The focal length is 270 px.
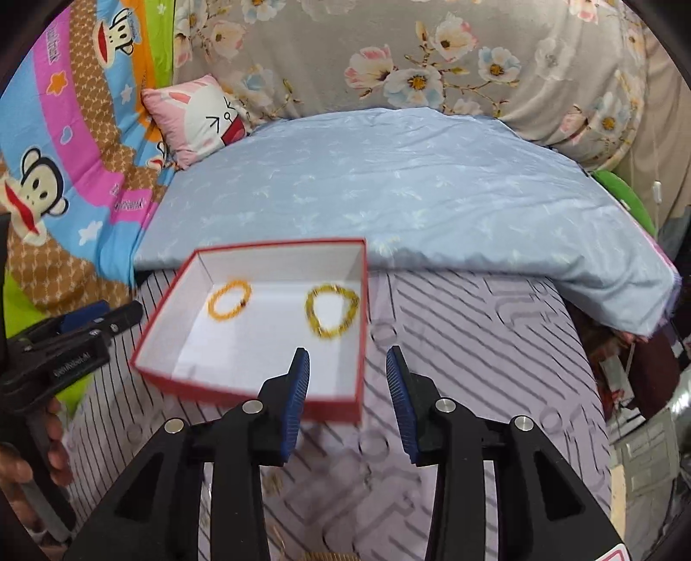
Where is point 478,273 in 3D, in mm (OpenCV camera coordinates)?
(176, -23, 327)

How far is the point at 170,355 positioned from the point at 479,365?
1.119ft

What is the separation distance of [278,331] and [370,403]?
131 millimetres

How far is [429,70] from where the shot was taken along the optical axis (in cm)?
67.2

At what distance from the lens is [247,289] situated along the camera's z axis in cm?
33.7

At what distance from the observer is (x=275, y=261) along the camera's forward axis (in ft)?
1.056

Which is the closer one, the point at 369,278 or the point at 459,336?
the point at 459,336

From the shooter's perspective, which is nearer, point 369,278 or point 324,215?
point 369,278

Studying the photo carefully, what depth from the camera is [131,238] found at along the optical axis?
39.1cm

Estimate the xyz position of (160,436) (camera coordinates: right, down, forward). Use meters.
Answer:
(-0.054, 0.042, 0.055)

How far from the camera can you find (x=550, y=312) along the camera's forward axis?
273 millimetres

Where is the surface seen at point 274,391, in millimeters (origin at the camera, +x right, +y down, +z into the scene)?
(-25, 35, 86)

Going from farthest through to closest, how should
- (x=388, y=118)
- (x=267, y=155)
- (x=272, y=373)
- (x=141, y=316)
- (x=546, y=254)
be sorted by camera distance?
(x=388, y=118), (x=267, y=155), (x=546, y=254), (x=272, y=373), (x=141, y=316)

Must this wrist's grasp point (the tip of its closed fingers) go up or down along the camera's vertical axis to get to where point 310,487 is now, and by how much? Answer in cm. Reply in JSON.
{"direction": "down", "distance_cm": 12.7}

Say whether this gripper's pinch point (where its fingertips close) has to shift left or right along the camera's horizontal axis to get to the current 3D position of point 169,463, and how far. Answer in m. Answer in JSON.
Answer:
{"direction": "left", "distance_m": 0.047}

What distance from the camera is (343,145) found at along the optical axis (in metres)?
0.636

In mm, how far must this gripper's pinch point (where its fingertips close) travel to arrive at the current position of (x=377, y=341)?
148

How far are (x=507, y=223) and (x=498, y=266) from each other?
10.1 cm

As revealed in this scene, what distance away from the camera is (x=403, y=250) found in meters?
0.322

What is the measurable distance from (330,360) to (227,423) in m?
0.199

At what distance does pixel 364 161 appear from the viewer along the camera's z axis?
540 mm

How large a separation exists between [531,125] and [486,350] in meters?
0.990

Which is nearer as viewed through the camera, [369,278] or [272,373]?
[272,373]

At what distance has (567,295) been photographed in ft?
1.038

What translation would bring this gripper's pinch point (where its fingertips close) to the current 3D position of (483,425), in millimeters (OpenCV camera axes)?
(41, 5, -62)

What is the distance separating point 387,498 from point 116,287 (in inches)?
20.51

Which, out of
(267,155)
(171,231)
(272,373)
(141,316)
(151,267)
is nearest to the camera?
(141,316)
